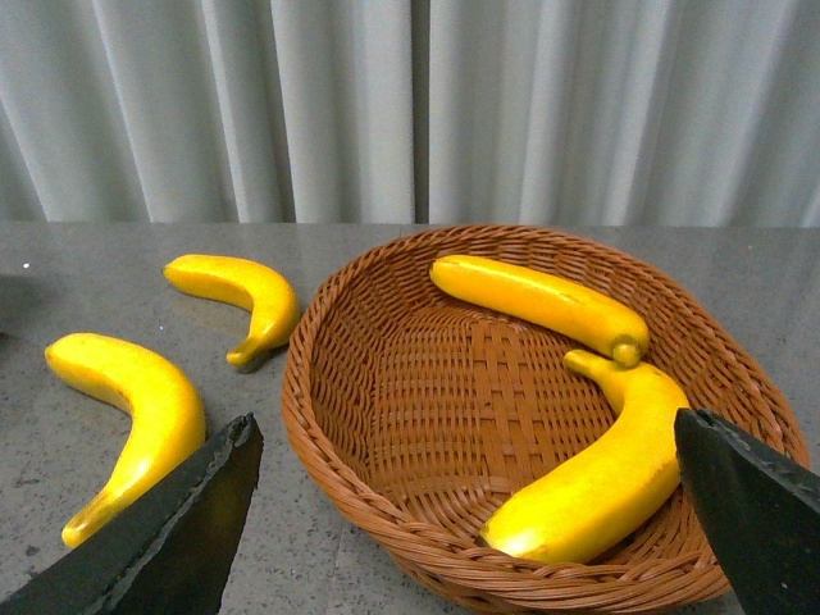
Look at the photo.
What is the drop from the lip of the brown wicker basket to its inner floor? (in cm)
5.7cm
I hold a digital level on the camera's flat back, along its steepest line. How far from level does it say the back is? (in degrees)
61 deg
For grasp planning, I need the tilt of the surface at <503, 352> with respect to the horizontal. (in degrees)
2 deg
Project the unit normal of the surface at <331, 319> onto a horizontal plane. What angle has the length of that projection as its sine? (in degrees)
68 deg
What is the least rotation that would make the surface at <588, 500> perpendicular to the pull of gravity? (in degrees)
12 deg
